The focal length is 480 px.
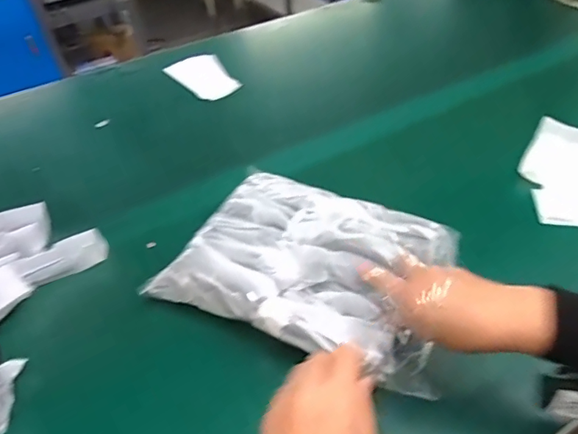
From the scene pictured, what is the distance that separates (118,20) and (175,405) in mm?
2075

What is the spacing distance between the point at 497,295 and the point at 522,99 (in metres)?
1.185

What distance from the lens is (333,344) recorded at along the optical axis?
1.453 feet

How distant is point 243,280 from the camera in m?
0.482

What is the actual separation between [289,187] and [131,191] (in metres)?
0.699

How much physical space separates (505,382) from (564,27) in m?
1.033

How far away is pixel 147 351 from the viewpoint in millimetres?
662

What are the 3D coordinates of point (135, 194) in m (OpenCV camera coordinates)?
(-0.386, -0.057, 1.200)

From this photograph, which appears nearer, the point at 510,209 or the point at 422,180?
the point at 510,209

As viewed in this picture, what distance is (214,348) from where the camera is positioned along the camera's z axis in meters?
0.677

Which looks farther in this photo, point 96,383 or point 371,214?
point 96,383

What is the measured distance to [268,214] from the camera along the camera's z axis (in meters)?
0.556

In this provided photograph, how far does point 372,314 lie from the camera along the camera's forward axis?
471 millimetres

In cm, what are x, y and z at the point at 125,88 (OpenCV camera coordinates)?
(-37.9, -30.0, 111.2)

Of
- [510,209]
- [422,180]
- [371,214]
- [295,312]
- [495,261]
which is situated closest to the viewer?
[295,312]

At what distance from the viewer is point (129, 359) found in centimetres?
65.1

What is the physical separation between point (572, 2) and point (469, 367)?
1.003 m

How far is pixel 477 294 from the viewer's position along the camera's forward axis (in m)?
0.401

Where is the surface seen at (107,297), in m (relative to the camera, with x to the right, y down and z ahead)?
(-0.247, 0.110, 0.651)

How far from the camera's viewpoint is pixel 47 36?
208.1cm

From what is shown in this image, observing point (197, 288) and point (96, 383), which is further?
point (96, 383)

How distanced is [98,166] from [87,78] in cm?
20.3

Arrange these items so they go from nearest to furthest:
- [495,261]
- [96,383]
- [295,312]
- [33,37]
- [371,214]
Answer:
[295,312] < [371,214] < [96,383] < [495,261] < [33,37]
